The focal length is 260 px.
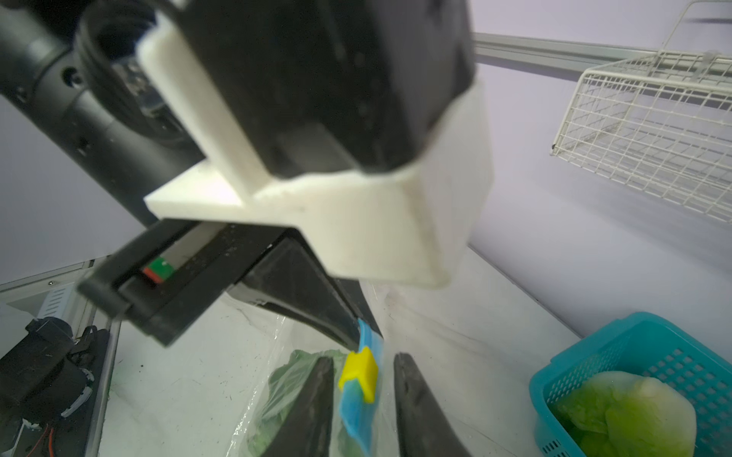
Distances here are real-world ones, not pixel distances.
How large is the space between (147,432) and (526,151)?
72.9 centimetres

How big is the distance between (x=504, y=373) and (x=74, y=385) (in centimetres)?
62.9

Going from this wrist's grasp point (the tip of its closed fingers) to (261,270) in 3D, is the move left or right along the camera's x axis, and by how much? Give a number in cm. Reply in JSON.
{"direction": "left", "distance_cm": 3.9}

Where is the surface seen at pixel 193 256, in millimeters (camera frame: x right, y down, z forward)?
(-57, 10, 86)

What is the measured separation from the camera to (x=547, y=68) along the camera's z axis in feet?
1.356

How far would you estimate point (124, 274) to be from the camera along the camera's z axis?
2.91 inches

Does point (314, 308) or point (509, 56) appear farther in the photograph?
point (509, 56)

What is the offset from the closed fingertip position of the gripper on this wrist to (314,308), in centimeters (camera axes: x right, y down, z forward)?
(-2.1, -1.6, 1.7)

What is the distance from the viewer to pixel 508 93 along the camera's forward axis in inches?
19.02

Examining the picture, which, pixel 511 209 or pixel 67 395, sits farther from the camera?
pixel 511 209

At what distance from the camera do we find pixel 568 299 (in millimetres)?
484

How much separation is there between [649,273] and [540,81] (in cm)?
32.0

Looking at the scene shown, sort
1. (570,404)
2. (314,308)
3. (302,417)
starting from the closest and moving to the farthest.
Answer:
(302,417)
(314,308)
(570,404)

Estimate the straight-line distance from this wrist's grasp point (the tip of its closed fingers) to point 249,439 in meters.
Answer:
0.363

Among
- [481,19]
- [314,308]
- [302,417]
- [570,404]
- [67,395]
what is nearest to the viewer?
[302,417]

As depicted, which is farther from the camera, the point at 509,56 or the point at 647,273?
the point at 509,56

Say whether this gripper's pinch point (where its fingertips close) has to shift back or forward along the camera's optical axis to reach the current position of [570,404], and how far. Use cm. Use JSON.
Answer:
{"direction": "forward", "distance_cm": 21.9}

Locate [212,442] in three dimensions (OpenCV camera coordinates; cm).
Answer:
(-19.8, 27.1, 34.0)

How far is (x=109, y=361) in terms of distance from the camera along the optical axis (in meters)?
0.413

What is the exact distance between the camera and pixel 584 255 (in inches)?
17.43

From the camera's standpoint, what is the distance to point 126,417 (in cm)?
35.8

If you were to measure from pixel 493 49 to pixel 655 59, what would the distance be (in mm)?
226

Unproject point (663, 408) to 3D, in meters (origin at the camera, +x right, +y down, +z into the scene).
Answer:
(0.353, 0.202, 0.299)

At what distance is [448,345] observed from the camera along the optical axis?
445 mm

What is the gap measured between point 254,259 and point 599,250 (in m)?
0.542

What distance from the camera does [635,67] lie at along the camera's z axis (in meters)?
0.315

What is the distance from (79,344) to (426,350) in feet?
1.865
